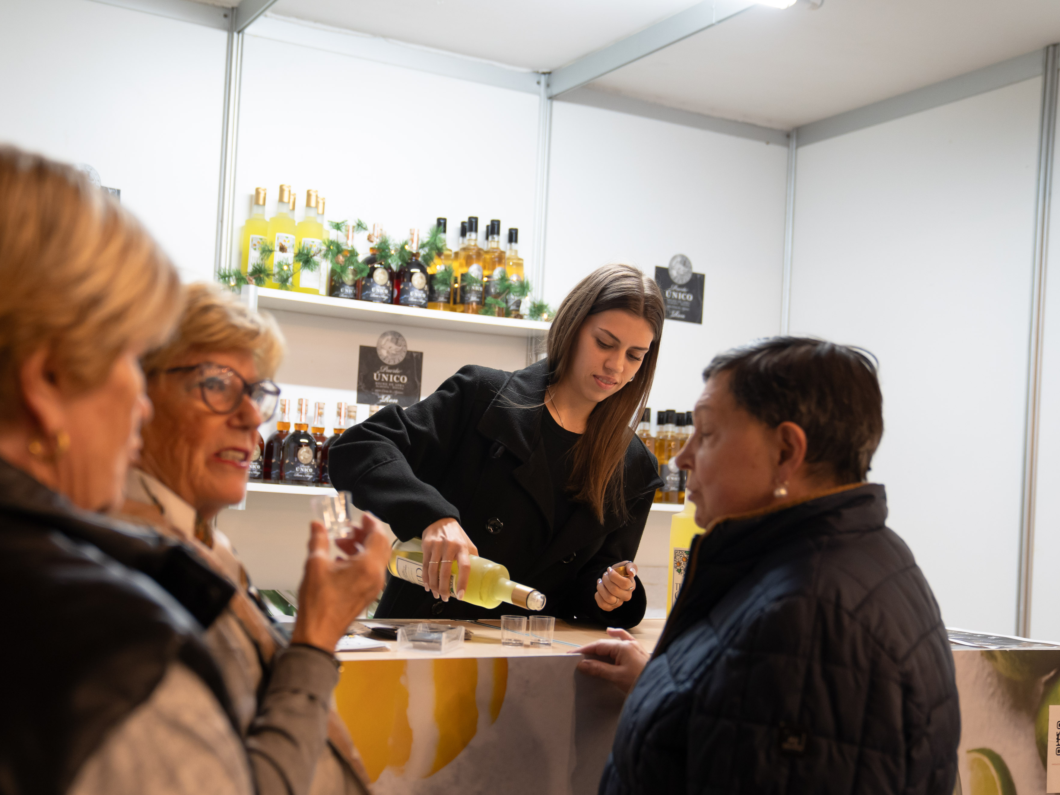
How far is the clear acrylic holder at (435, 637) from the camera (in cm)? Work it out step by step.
Edge pixels: (397, 634), (463, 640)
Real span ≈ 10.0 cm
Span in pixels = √((463 − 397)² + (640 − 634)²) = 66 px
Focal length ≈ 1030 px
Distance from the camera = focal length × real span / span in pixels = 1030 × 10.0 / 66 = 156.1 cm
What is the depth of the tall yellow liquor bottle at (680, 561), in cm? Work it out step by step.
Edge pixels: (677, 513), (672, 609)
Real span ≈ 17.8 cm
Span in pixels = √((677 − 672)² + (609 − 513)²) = 96 px
Distance from the camera = focal length × real span / span in pixels = 1030 × 17.8 / 96 = 191.0 cm
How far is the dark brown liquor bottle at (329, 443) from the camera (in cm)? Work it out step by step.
Edge pixels: (352, 405), (322, 484)
Real span ≈ 27.0 cm
Span in pixels = √((352 − 322)² + (484 − 405)²) = 85 px
Distance from the camera = focal length × real span / span in pixels = 1030 × 27.0 / 85 = 327.2 cm
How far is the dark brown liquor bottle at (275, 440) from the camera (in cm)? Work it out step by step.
Edge pixels: (282, 399), (270, 482)
Real span ≈ 26.9 cm
Span in pixels = √((282 − 270)² + (482 − 399)²) = 84 px
Distance from the camera = focal length × real span / span in pixels = 1030 × 26.9 / 84 = 329.8 cm
